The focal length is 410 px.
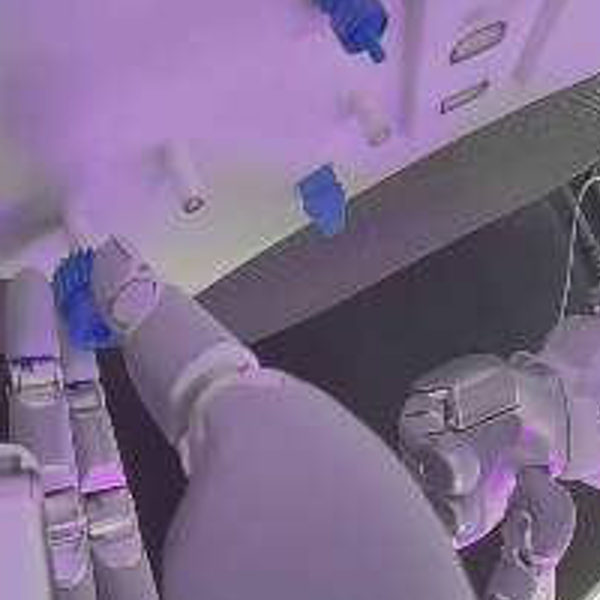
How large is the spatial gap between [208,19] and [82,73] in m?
0.032

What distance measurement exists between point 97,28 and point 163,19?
0.016m

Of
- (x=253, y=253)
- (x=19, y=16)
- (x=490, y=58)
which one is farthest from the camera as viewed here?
(x=253, y=253)

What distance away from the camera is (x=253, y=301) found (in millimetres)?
400

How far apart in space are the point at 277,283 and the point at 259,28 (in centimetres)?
28.2

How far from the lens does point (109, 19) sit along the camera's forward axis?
0.252ft

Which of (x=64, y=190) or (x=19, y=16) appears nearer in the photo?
(x=19, y=16)

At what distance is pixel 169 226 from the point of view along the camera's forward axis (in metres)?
0.178

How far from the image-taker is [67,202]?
0.120 meters

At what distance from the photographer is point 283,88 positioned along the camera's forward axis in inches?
5.30

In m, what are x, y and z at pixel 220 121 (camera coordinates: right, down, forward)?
(-0.024, -0.049, 0.133)

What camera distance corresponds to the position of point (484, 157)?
1.021 ft

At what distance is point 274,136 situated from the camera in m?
0.159

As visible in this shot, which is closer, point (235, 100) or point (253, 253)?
point (235, 100)

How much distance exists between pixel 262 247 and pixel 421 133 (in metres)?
0.116

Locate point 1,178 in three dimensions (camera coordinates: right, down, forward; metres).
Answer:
(-0.079, -0.032, 0.091)

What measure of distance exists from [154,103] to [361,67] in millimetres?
75

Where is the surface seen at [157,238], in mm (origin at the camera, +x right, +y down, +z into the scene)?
(-64, -25, 181)

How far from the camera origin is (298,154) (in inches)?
7.15

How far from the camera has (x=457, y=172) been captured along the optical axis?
1.054 ft

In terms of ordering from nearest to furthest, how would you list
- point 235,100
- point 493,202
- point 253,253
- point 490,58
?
point 235,100 → point 490,58 → point 253,253 → point 493,202

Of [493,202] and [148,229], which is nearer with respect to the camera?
[148,229]

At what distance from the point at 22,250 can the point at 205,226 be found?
0.301 ft
